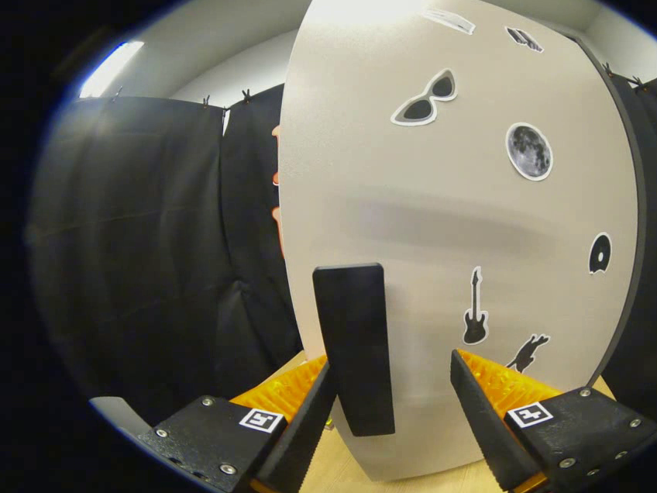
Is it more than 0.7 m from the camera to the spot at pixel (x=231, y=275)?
Yes

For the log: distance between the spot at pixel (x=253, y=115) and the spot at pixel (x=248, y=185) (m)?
0.48

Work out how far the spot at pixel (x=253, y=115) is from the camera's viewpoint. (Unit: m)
1.22

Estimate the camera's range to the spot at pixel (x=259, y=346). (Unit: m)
1.27

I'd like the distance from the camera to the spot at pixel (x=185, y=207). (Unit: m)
1.19

